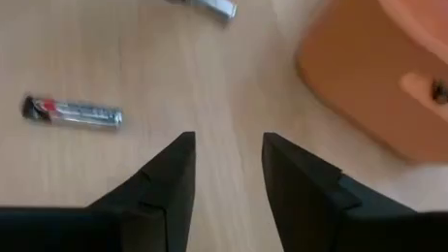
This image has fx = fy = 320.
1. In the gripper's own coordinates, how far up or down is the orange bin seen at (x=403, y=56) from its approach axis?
Up 2.2 centimeters
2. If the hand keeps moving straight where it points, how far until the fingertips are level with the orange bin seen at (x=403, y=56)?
Around 3.3 centimeters
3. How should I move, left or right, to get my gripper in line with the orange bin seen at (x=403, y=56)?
Right
